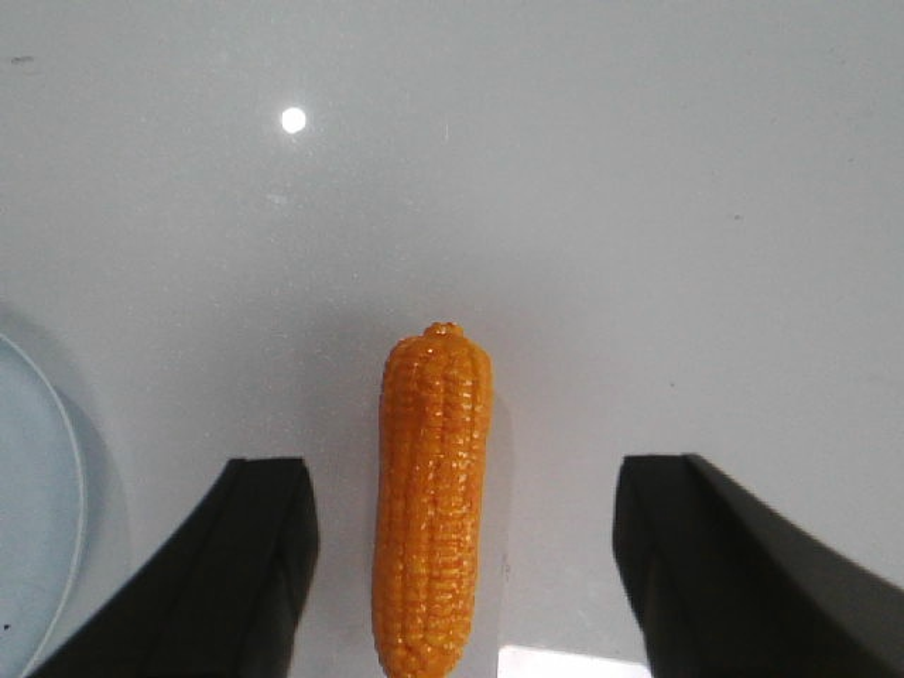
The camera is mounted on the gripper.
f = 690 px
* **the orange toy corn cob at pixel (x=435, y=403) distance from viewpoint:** 256 mm
